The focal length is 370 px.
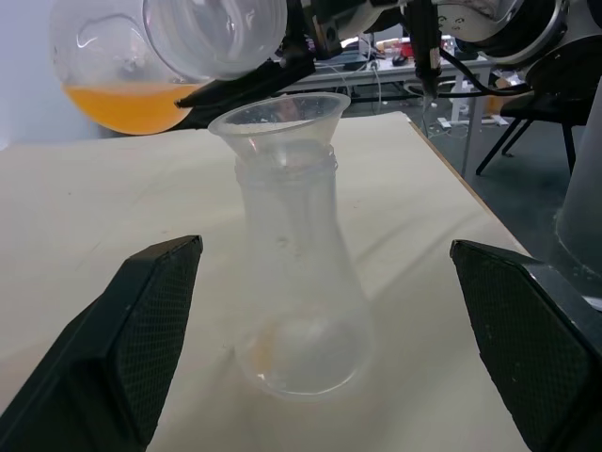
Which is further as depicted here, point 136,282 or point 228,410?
point 228,410

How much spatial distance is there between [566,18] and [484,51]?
2.20 inches

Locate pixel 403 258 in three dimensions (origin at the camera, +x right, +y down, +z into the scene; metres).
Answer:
(0.083, 0.024, 0.295)

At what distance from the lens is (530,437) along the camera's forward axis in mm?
69

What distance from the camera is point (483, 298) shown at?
87 mm

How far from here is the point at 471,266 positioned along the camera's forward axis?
92 mm

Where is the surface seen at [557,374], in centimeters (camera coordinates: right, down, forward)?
(4.4, 2.5, 6.3)

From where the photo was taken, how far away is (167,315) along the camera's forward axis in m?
0.076

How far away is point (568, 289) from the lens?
67mm

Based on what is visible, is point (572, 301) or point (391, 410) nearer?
point (572, 301)

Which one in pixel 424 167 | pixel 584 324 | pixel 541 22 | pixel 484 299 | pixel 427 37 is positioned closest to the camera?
pixel 584 324

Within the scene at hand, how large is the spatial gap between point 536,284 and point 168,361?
7.4cm

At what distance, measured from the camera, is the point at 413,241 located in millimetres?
316

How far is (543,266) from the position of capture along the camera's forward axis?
7.3 centimetres

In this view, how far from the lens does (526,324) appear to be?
70 millimetres

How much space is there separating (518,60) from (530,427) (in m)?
0.300

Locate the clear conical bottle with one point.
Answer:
(293, 283)

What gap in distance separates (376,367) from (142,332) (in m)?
0.166
